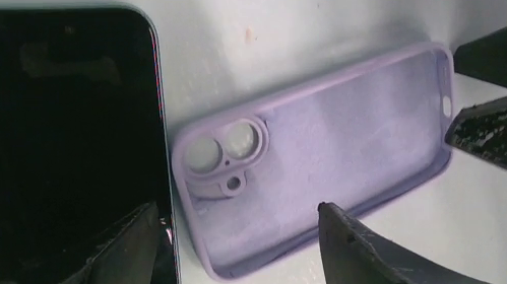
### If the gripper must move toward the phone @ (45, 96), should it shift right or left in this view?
Left.

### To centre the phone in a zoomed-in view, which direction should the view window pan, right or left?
Left.

